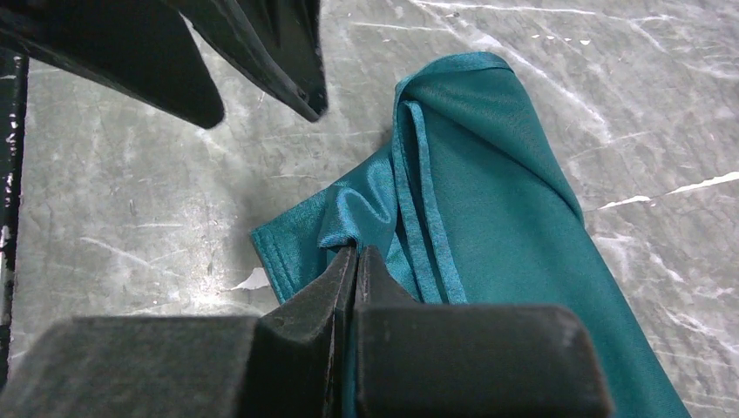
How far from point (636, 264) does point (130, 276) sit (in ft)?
0.81

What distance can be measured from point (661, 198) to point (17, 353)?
31.9 centimetres

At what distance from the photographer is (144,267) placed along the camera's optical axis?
180 millimetres

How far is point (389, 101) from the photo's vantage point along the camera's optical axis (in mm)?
211

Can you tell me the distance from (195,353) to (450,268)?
15.3cm

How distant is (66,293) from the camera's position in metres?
0.17

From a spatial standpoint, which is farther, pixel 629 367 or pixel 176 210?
pixel 176 210

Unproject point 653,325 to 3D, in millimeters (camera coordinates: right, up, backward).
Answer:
(131, -56, -177)

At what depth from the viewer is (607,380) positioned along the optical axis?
159 millimetres

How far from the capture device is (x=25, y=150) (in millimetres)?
197

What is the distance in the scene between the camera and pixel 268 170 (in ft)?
0.65

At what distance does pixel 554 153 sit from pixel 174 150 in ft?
0.67

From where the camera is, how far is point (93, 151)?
19.8 centimetres

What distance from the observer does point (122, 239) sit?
0.18m

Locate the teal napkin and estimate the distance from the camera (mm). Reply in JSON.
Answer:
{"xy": [488, 200], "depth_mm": 184}

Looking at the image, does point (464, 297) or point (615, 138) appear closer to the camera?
point (464, 297)

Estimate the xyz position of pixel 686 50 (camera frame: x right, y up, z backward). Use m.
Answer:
(0.188, 0.095, -0.227)

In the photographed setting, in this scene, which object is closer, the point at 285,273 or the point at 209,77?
the point at 209,77
